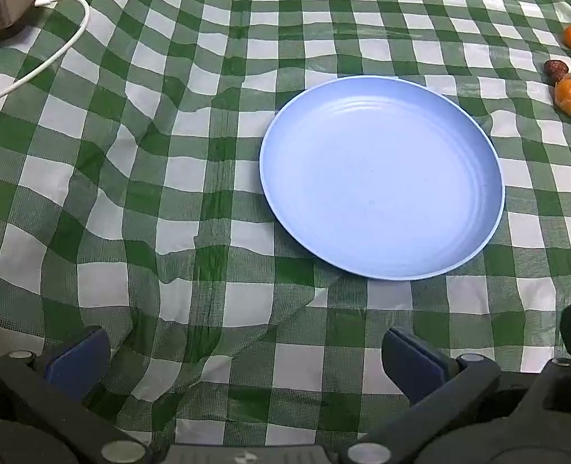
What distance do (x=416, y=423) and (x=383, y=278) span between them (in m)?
0.210

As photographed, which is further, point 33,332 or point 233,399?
point 233,399

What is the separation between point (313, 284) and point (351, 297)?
2.9 centimetres

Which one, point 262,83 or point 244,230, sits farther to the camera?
point 262,83

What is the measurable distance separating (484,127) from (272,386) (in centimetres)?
29.7

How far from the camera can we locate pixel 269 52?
0.414 m

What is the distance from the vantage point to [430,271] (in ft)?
0.921

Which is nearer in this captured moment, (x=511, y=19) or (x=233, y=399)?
(x=233, y=399)

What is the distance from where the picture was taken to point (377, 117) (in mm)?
357

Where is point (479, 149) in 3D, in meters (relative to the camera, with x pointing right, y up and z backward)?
(0.166, 0.069, -0.325)

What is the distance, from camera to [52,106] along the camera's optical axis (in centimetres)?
24.6

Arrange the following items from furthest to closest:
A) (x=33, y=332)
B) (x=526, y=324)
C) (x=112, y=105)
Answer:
1. (x=112, y=105)
2. (x=526, y=324)
3. (x=33, y=332)

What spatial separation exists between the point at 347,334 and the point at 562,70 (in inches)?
15.32

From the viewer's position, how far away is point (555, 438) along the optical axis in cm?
5.6

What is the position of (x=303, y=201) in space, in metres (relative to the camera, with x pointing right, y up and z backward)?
(0.014, 0.024, -0.320)

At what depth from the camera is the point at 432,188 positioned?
0.324 meters

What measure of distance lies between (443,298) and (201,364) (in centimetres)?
17.4

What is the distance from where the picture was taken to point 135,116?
30.7cm

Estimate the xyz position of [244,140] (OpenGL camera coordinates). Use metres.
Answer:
(-0.035, 0.079, -0.353)

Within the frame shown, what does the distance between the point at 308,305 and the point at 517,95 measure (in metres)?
0.314

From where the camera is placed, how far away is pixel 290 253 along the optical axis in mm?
297

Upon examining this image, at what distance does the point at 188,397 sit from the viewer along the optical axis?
0.250m

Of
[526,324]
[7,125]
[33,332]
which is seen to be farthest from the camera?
[526,324]
